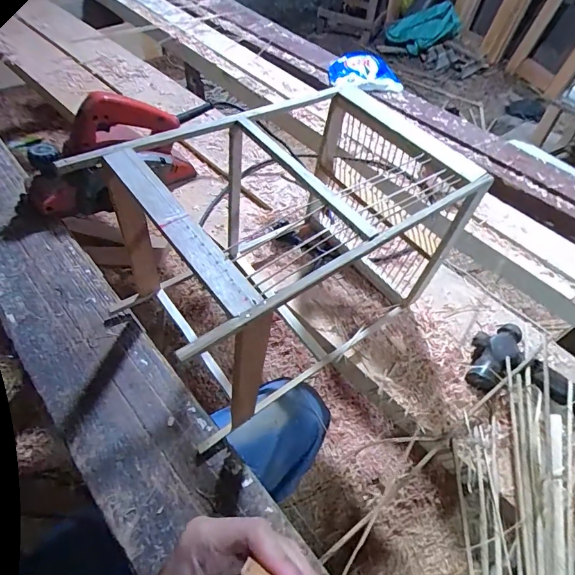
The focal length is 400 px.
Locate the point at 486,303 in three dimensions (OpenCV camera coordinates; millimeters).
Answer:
(292, 24, 592)

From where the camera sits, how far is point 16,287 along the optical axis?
523mm

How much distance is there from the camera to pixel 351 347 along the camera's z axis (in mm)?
521

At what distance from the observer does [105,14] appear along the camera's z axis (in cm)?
117.2

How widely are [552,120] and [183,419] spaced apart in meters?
2.153

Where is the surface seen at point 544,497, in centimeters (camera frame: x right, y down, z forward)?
(26.3, 21.5, 41.2)

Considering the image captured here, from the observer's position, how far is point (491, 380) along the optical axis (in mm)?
488

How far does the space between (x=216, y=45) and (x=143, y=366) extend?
0.915 m

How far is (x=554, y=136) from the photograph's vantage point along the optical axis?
2075mm

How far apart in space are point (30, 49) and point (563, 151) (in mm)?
2365

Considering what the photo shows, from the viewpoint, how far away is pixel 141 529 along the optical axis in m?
0.371

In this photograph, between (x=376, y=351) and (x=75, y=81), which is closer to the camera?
(x=376, y=351)

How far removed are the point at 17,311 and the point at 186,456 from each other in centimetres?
28.2

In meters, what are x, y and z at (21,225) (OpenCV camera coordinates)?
(-0.388, -0.090, 0.588)

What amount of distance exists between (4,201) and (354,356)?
570 mm

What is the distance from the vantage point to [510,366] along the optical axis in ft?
1.640

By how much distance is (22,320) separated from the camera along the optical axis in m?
0.488

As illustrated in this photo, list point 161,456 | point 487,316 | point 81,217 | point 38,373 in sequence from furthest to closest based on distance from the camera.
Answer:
point 81,217, point 487,316, point 38,373, point 161,456

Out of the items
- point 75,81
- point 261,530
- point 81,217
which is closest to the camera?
point 261,530

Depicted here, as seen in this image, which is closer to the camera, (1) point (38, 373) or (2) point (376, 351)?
(1) point (38, 373)

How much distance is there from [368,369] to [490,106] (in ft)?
8.103

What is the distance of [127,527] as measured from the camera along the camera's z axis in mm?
371

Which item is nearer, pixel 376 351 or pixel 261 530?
pixel 261 530
